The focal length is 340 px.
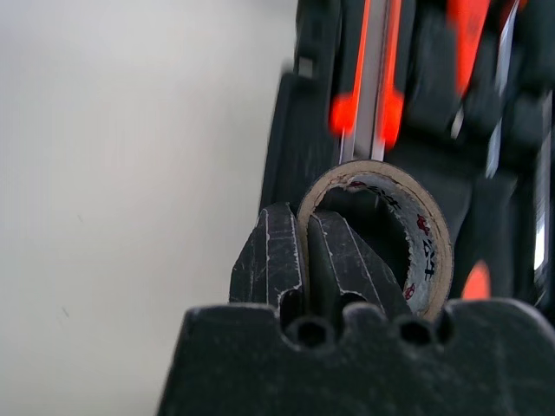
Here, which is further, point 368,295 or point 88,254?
point 88,254

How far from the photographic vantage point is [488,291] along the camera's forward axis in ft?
0.42

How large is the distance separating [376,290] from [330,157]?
71 mm

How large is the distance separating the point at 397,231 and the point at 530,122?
8.9cm

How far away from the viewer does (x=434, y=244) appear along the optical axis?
10.0 centimetres

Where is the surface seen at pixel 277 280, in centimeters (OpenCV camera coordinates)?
(0.1, 1.4, 6.4)

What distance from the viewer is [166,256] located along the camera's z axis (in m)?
0.13

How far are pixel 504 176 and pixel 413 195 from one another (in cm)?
7.3

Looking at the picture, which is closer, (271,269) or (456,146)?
(271,269)

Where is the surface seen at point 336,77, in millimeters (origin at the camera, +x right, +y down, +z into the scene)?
(26, -51, 138)

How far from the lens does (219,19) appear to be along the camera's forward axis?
15.5cm

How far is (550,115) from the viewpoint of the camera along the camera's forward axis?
15.1 centimetres

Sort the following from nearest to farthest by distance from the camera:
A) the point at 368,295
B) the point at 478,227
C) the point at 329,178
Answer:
the point at 368,295, the point at 329,178, the point at 478,227

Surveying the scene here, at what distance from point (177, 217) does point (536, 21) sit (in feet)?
0.60

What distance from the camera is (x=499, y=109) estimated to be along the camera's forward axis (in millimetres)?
149

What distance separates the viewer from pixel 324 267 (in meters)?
0.07

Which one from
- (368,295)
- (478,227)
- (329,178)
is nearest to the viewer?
(368,295)

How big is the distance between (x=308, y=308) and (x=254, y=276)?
1.2cm

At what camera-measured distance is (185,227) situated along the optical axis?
0.448 feet

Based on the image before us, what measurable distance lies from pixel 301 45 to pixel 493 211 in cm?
10.5

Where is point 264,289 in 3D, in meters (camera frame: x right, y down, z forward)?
(-0.001, 0.015, 0.063)

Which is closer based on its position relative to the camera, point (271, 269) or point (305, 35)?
point (271, 269)

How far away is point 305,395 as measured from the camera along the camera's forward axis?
0.05 metres
